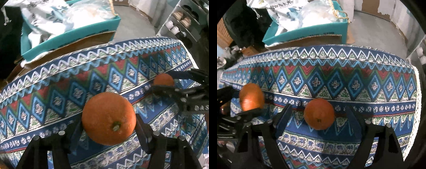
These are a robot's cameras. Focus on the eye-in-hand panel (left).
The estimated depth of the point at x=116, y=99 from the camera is 9 centimetres.
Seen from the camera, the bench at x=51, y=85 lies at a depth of 13 centimetres.
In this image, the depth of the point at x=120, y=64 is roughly 17 centimetres.
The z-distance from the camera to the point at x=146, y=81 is 18 centimetres.
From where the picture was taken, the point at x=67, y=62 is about 14 centimetres away.
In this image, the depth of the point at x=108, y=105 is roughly 9 centimetres.
